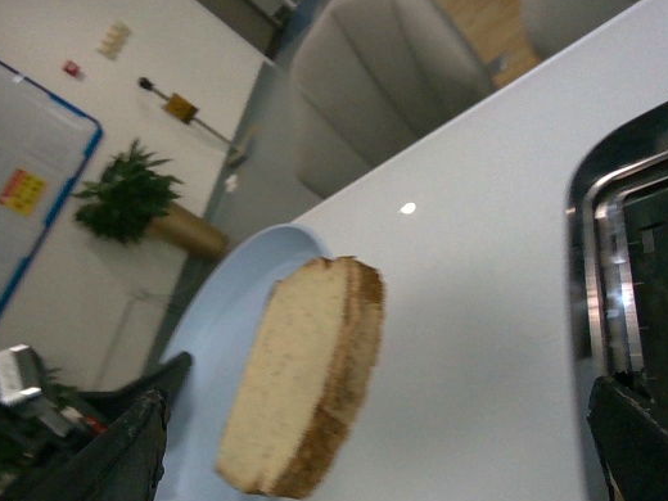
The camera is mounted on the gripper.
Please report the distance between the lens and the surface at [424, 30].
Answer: The camera is 85.7 cm from the surface at [424, 30].
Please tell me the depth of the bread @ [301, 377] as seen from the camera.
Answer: Maybe 18.9 cm.
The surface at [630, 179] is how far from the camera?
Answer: The depth is 27.8 cm.
